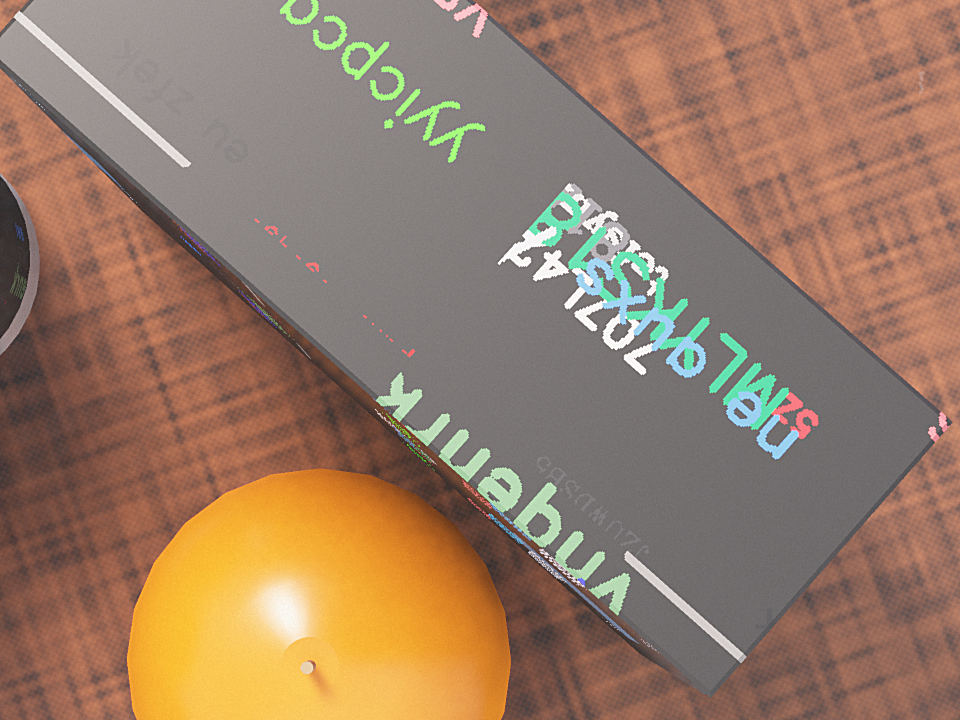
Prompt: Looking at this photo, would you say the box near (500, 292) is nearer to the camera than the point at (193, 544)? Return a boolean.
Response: true

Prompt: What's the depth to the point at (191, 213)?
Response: about 46.7cm

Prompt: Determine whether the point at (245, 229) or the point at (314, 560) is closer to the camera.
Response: the point at (245, 229)

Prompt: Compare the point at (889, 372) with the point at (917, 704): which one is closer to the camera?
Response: the point at (889, 372)

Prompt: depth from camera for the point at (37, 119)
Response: about 68.4cm

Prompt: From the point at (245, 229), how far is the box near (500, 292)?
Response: about 4.1cm

